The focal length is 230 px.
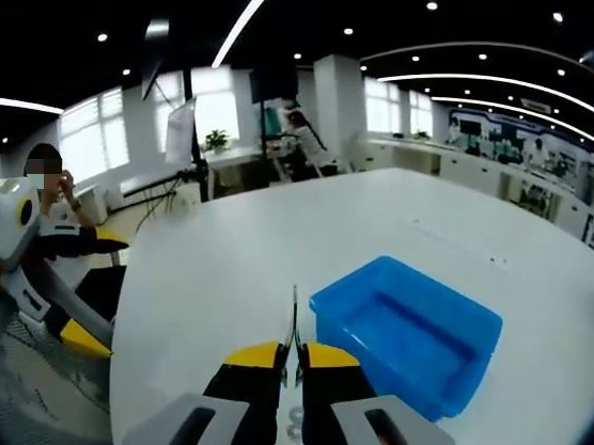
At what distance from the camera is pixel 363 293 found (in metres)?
0.247

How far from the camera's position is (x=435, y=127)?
524.5 cm

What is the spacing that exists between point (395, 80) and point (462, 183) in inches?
173.10

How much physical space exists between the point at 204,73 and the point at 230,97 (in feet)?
2.477

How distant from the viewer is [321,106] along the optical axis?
395.7 cm

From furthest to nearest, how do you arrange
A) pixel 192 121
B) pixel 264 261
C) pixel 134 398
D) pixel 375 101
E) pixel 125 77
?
pixel 375 101 → pixel 125 77 → pixel 192 121 → pixel 264 261 → pixel 134 398

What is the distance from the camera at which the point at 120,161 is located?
312.4 cm

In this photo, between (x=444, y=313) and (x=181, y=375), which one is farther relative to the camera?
(x=444, y=313)

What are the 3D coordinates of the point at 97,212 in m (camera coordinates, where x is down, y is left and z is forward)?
(-0.221, 3.381, 2.740)

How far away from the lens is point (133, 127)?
3.071 metres

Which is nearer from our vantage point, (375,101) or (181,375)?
(181,375)

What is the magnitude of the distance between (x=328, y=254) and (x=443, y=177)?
8.423 ft

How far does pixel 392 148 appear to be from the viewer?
286.0 cm

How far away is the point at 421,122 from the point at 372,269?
670.9cm

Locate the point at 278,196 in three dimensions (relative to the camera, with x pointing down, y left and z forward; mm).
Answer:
(-77, 56, 673)

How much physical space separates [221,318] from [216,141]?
308.5 cm

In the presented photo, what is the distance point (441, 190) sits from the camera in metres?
0.698

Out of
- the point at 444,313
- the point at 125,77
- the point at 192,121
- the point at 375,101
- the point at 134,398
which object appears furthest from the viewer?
the point at 375,101

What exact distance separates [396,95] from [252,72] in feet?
16.396

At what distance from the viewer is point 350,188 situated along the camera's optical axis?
729 mm

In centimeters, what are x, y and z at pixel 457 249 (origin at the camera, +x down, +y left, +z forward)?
(4.6, -30.6, 34.8)

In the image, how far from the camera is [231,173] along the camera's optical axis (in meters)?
2.791
